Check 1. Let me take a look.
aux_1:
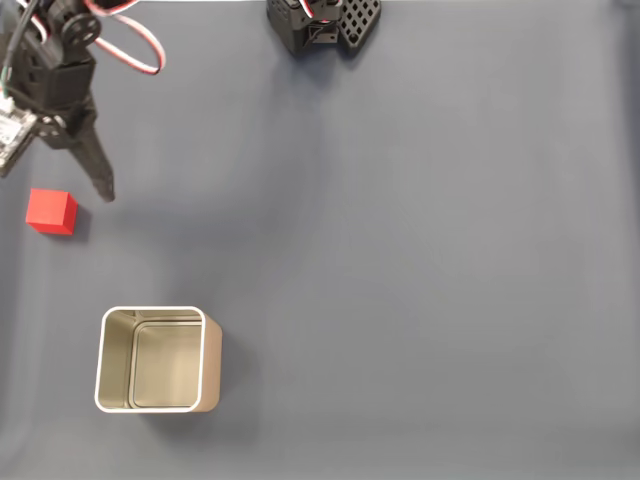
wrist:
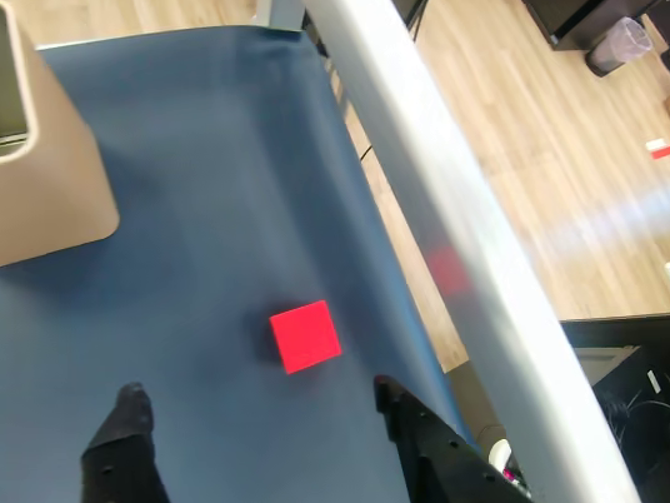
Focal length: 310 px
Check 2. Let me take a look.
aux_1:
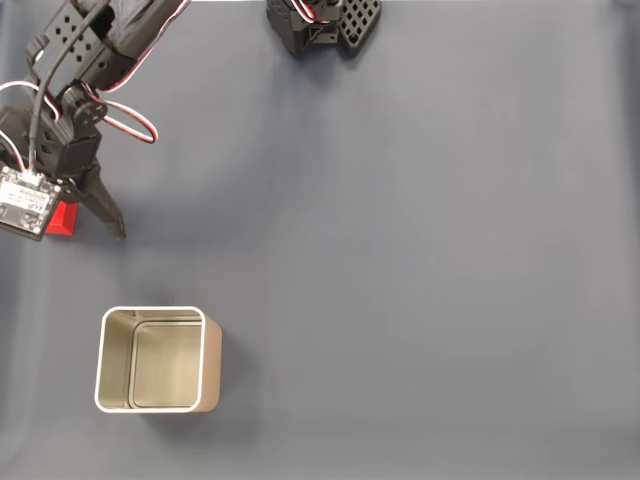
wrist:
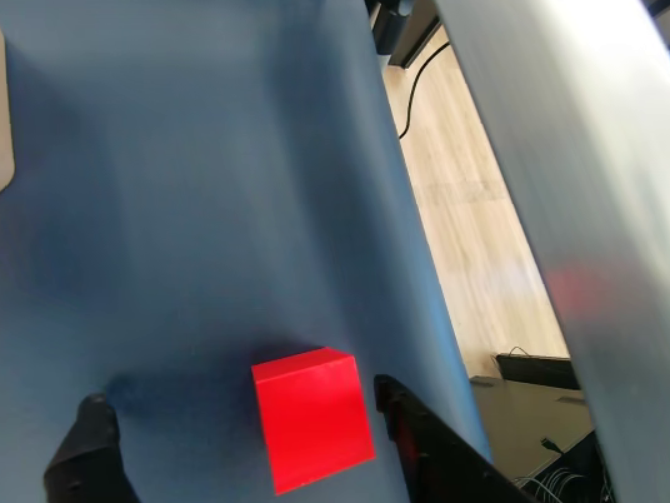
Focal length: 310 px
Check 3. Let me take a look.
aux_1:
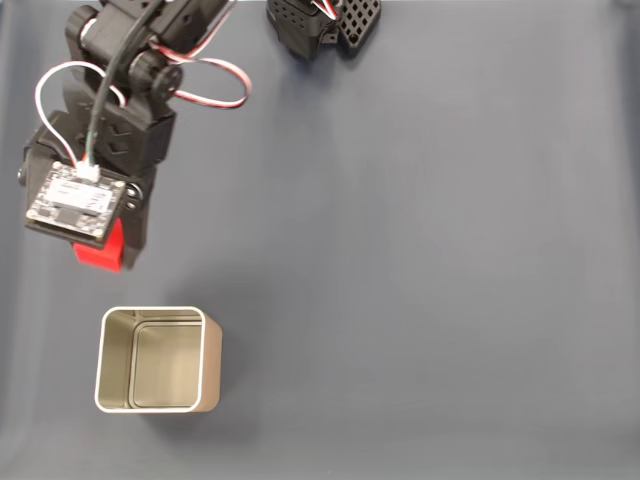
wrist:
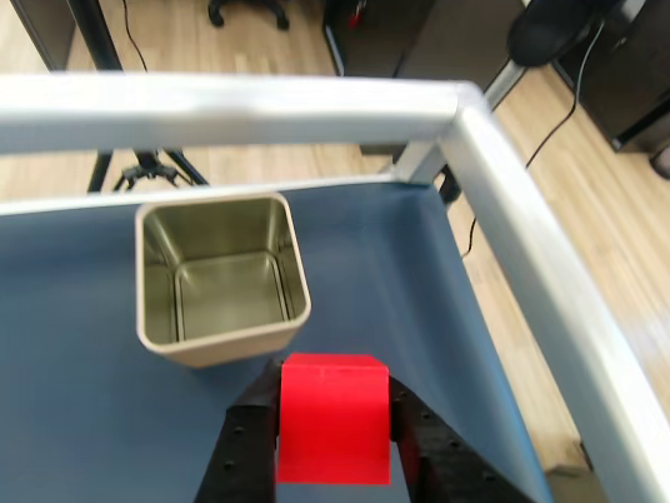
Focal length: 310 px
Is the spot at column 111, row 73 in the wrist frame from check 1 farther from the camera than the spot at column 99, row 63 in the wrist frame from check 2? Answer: yep
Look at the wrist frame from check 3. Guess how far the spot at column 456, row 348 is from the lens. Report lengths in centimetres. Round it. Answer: 26
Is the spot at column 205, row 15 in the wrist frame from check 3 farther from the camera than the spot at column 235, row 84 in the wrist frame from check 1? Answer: yep
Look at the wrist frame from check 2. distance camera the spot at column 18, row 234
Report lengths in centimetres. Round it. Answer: 11
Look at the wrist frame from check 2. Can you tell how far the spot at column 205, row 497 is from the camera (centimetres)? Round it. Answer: 12
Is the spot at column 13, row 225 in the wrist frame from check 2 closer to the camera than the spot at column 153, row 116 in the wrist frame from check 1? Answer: yep
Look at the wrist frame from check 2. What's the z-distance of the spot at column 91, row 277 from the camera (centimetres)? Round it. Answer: 11
